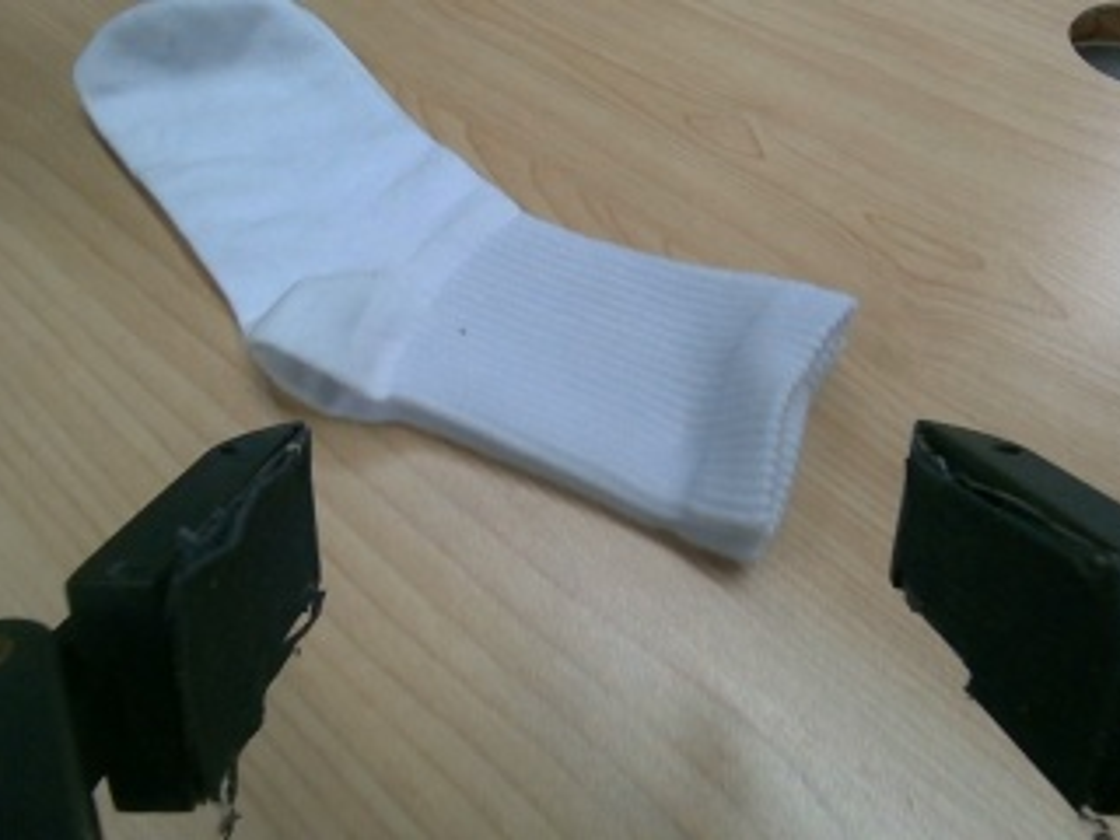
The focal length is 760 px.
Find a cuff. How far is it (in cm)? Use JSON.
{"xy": [747, 421], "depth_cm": 17.1}
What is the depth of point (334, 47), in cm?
26.7
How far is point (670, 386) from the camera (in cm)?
19.3
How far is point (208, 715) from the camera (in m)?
0.069
